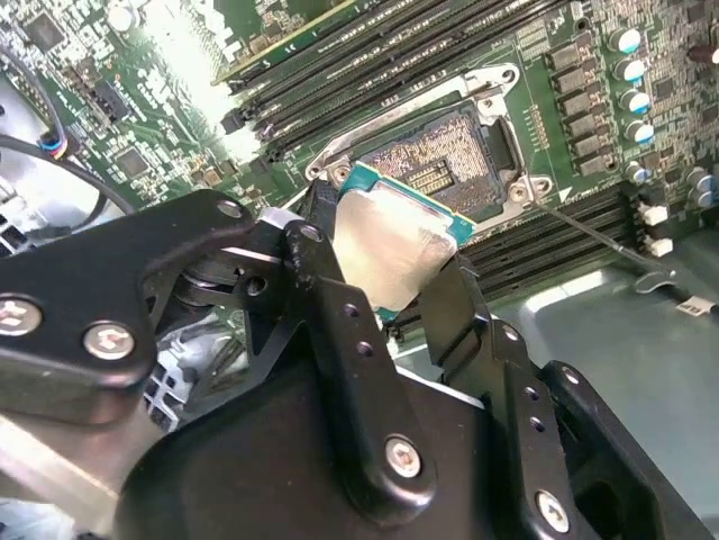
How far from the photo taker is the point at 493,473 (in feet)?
0.25

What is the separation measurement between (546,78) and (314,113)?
0.10 meters

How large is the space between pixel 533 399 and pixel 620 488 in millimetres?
24

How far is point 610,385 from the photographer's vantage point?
19.4 cm

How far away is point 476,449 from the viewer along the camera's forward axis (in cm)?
8.0

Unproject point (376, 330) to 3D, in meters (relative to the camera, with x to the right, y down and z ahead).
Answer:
(0.004, 0.012, 0.085)

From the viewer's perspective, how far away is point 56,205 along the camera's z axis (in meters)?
0.24

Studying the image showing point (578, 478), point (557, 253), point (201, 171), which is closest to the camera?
point (578, 478)

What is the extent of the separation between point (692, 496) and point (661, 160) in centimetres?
14.3

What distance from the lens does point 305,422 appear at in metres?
0.07

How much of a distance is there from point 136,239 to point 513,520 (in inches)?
3.04

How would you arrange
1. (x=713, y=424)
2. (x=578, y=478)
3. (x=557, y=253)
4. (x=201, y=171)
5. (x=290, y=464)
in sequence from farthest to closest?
(x=557, y=253)
(x=201, y=171)
(x=713, y=424)
(x=578, y=478)
(x=290, y=464)

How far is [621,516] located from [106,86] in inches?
8.94

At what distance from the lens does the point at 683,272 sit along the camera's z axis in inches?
8.56

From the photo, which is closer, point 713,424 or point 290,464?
point 290,464

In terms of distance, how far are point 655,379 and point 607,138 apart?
0.354 ft

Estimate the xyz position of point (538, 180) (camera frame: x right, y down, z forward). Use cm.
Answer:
(8.6, -4.2, 21.1)

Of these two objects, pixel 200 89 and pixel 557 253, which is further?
pixel 557 253

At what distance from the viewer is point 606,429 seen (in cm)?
9.7

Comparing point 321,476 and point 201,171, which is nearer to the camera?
point 321,476

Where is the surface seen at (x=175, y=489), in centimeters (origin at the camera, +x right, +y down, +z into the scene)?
(-2.1, 2.6, 5.1)

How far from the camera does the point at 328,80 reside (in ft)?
0.61

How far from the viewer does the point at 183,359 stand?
1.003 feet
